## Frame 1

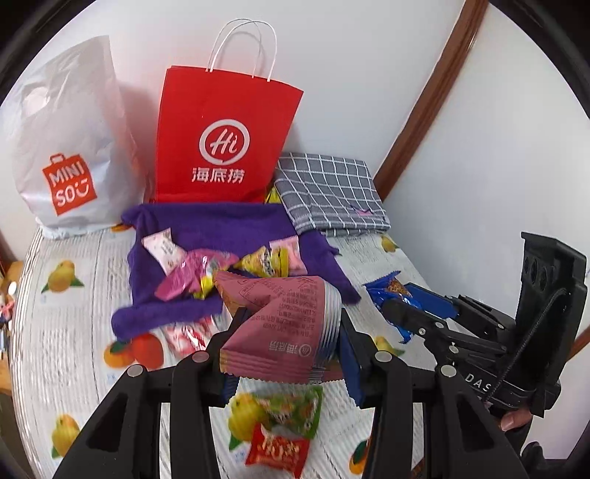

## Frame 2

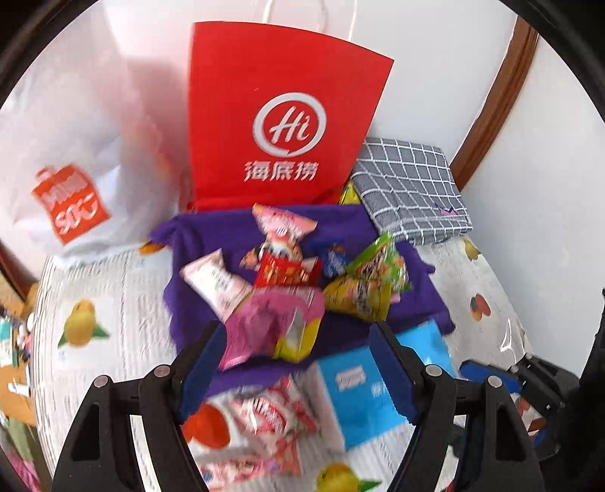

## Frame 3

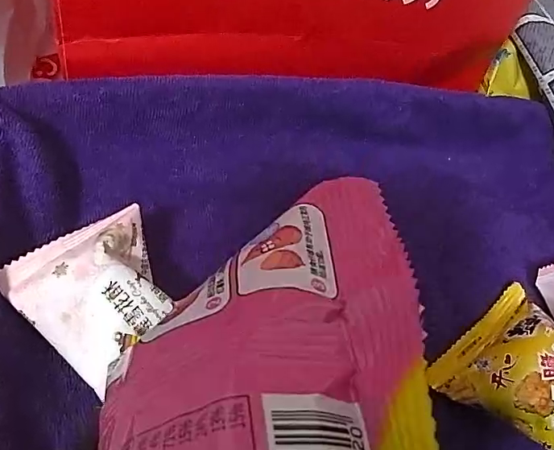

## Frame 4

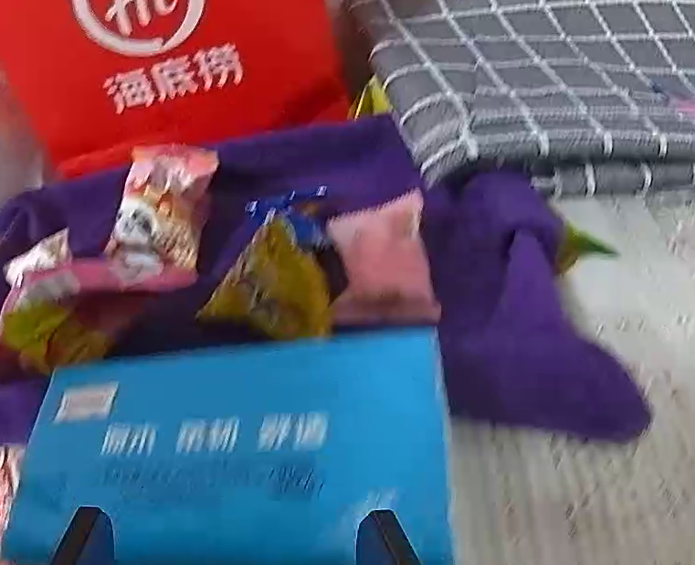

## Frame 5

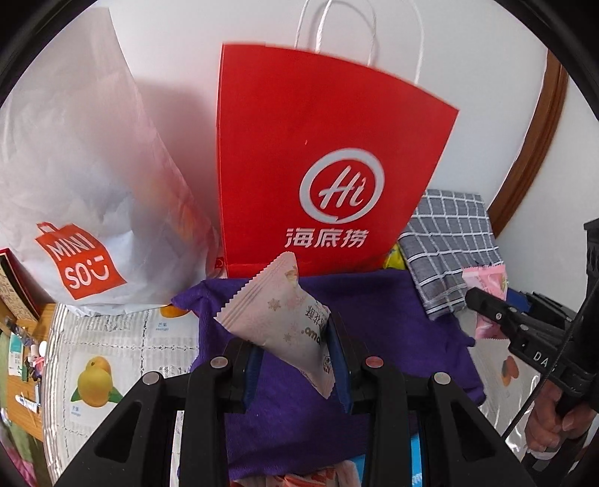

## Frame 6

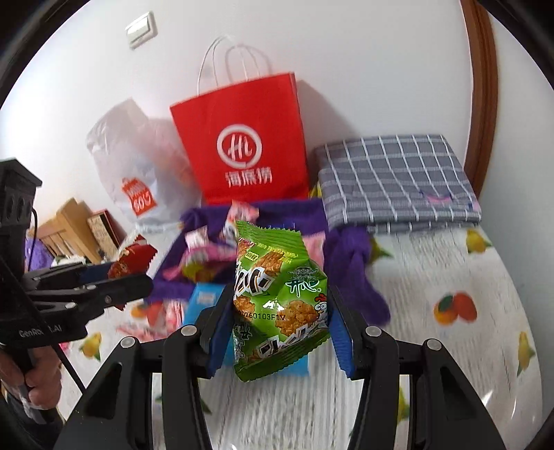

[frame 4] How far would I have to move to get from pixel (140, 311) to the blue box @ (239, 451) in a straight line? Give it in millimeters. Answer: 132 millimetres.
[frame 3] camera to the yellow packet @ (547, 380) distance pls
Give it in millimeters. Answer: 153 millimetres.
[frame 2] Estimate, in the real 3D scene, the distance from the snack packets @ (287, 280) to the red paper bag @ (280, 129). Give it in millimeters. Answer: 171 millimetres.
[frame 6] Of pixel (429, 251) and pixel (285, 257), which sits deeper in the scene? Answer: Pixel (429, 251).
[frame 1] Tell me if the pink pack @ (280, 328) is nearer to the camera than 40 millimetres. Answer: No.
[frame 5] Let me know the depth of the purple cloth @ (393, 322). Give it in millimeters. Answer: 293 millimetres.
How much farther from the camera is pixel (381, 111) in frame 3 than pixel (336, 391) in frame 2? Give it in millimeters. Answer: 59 millimetres.
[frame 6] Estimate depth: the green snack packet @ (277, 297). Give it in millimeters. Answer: 94 millimetres.
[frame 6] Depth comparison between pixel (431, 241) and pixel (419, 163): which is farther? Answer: Pixel (419, 163).
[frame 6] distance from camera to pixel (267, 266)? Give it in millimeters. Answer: 95 millimetres.
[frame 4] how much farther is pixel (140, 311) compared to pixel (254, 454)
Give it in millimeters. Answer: 105 millimetres.
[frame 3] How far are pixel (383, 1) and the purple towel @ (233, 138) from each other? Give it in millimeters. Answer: 92 millimetres.
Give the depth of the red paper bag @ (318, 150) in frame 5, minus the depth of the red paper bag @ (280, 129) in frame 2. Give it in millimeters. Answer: -60 millimetres.
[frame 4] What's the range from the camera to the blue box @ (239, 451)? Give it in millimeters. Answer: 170 millimetres.
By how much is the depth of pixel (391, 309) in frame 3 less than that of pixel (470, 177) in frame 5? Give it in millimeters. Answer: 301 millimetres.
